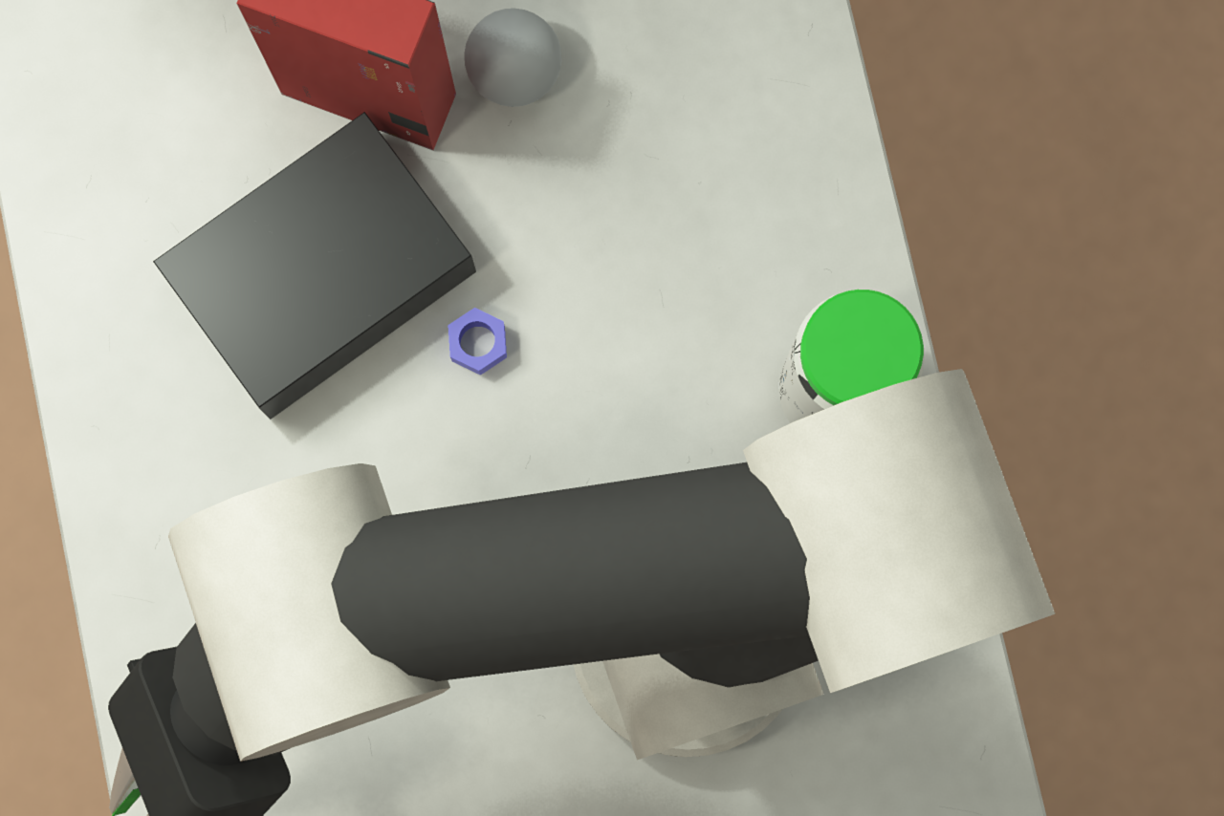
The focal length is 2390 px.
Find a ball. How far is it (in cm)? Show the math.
Position in the image: (513, 57)
Edge pixels: (465, 57), (560, 57)
Size in the image = 560 − 465 = 95 px
True size ≈ 5.5 cm
Depth = focal length × true size ÷ size in the image = 2390 × 5.5 ÷ 95 = 138.4 cm
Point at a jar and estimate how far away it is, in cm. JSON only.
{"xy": [849, 352], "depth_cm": 124.8}
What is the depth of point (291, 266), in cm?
135.1
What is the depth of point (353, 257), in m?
1.352
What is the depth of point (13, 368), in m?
2.171
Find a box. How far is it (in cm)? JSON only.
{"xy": [360, 60], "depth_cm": 126.4}
